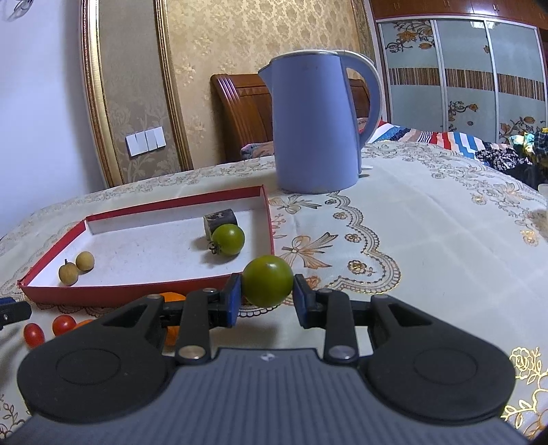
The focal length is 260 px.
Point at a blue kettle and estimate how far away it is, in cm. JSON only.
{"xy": [318, 142], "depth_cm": 37.6}
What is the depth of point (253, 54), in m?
1.321
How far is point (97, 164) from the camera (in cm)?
91.2
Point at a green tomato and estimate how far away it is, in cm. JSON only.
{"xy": [267, 278], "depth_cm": 12.9}
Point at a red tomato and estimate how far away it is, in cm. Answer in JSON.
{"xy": [63, 323], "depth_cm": 16.3}
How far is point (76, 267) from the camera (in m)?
0.253
